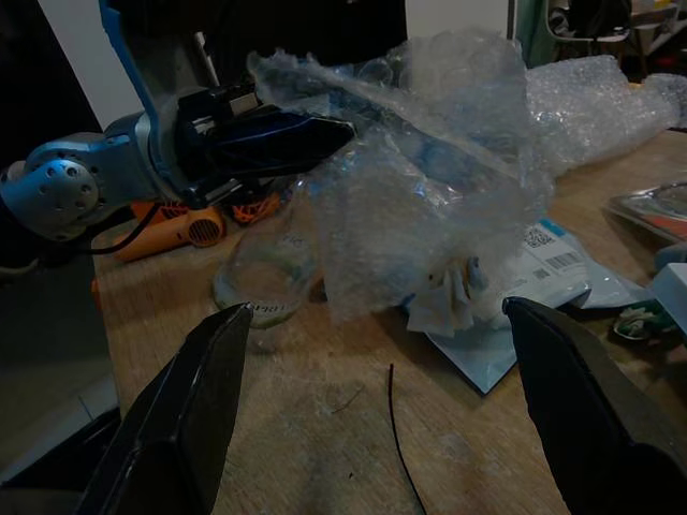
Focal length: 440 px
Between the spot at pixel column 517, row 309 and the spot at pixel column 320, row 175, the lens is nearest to the spot at pixel column 517, row 309.
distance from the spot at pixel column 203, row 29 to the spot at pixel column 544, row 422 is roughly twenty-two centimetres
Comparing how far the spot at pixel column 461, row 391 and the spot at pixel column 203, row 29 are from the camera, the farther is the spot at pixel column 461, row 391.
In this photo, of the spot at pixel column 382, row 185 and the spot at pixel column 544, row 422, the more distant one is the spot at pixel column 382, row 185.
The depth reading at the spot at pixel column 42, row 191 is twenty-six centimetres.
